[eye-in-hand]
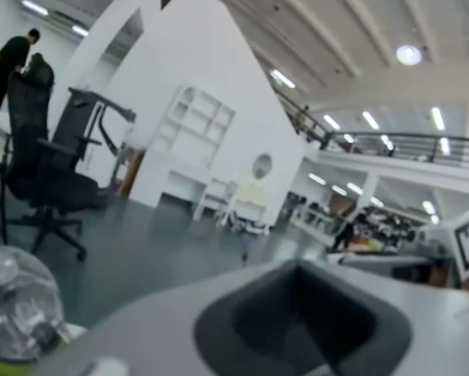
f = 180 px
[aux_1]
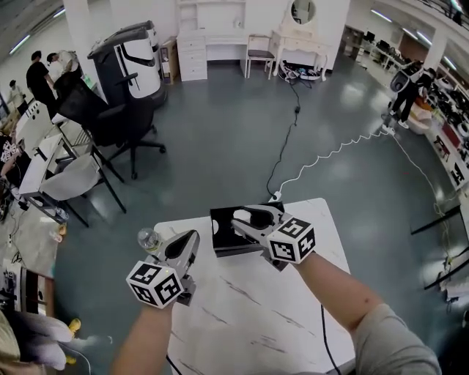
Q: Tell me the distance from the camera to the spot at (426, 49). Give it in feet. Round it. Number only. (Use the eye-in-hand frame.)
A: 6
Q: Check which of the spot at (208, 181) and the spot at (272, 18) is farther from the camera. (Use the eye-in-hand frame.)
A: spot at (272, 18)
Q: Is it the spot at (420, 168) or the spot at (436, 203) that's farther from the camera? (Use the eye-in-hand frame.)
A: spot at (436, 203)
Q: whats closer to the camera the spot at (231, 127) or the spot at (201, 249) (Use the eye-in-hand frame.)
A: spot at (201, 249)
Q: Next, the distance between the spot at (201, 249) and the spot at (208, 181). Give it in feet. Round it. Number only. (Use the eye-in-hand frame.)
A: 3
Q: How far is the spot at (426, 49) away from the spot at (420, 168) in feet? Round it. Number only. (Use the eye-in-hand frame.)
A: 10
